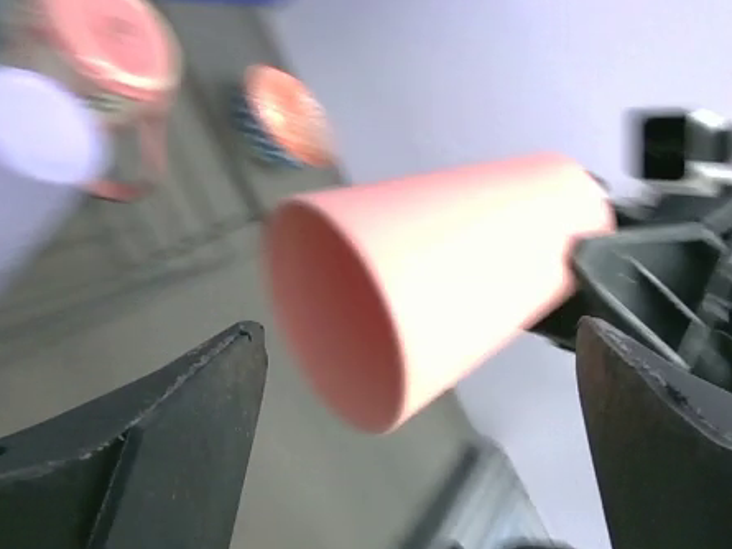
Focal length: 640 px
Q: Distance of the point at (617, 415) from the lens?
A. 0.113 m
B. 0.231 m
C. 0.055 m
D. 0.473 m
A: A
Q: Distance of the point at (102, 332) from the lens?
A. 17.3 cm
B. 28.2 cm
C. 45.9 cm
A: C
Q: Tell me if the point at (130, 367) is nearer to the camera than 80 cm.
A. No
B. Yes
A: B
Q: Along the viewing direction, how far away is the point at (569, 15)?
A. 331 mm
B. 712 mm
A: B
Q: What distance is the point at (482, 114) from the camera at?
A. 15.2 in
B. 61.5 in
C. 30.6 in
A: C
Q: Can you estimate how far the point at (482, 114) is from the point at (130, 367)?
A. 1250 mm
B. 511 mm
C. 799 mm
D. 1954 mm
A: B
